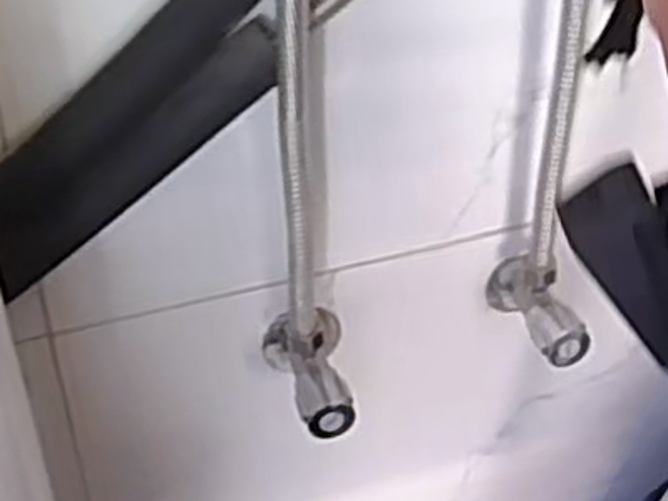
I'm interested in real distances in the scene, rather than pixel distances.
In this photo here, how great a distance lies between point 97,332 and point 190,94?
0.182m

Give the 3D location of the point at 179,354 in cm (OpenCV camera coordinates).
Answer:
(-9.9, 6.7, 72.1)

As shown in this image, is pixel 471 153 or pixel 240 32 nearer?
pixel 240 32

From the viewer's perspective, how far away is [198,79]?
22.98 inches

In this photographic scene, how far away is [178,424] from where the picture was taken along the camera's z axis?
75.3 cm

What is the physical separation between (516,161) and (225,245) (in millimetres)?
194

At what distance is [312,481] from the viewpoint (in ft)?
2.689

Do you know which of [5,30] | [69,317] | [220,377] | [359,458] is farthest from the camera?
[359,458]

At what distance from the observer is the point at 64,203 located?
593 mm

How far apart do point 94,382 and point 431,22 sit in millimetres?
307

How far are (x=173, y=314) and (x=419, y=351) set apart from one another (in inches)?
7.14

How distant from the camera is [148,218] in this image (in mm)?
658

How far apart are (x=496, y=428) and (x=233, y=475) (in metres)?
0.209

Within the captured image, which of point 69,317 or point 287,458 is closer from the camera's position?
point 69,317

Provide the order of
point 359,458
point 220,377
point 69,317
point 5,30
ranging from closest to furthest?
point 5,30
point 69,317
point 220,377
point 359,458

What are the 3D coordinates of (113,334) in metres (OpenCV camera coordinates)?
(-0.137, 0.052, 0.694)

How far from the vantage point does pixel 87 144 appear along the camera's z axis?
583 millimetres

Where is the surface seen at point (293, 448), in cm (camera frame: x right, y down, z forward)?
(-2.9, 14.2, 79.5)

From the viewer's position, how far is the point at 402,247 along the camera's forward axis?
726 mm

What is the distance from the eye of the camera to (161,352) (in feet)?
2.347

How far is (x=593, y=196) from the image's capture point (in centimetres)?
34.9

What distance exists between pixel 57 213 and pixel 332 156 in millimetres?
170

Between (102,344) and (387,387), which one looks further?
(387,387)
